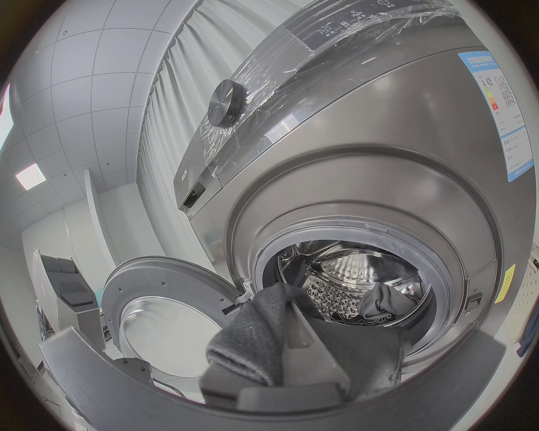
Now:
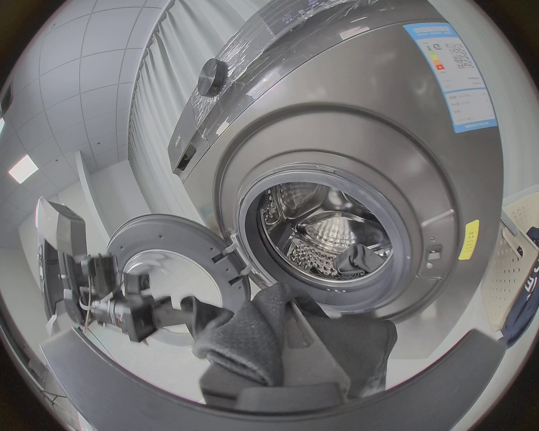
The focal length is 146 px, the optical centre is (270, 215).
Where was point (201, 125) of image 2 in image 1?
[212, 161]
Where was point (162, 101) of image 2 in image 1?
[171, 129]
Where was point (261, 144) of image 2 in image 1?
[289, 189]
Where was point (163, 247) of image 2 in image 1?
[166, 295]
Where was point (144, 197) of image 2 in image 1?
[150, 222]
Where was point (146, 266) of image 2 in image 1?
[147, 313]
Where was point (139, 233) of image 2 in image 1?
[140, 277]
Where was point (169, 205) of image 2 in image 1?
[174, 232]
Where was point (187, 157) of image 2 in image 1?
[195, 193]
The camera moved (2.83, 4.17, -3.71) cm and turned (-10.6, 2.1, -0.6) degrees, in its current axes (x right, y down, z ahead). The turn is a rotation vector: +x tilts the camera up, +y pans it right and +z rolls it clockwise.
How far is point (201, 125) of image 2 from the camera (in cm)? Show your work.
Same point in image 1: (212, 161)
Lens distortion: too large to triangulate
Depth ≈ 21.4 cm
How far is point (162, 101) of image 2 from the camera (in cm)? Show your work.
Same point in image 1: (171, 129)
Lens distortion: too large to triangulate
Depth ≈ 101.9 cm
